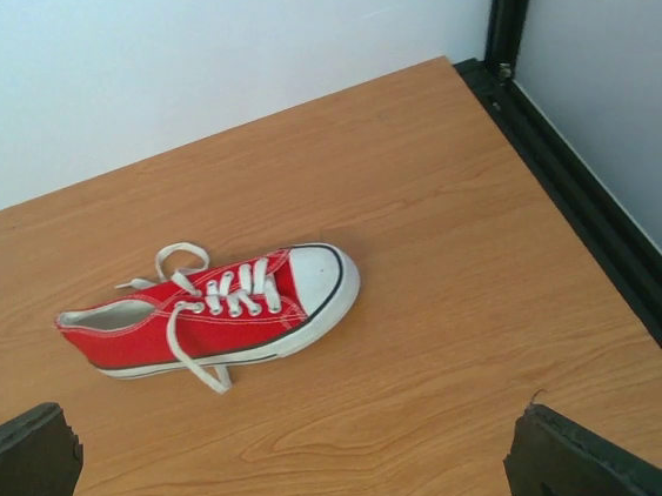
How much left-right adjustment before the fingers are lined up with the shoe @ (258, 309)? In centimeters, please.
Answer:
Left: 2.8 centimeters.
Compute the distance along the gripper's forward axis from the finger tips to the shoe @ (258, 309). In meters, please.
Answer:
Roughly 0.247 meters.
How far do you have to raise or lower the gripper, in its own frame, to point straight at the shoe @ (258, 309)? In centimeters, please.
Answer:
Down: 12.1 centimeters.
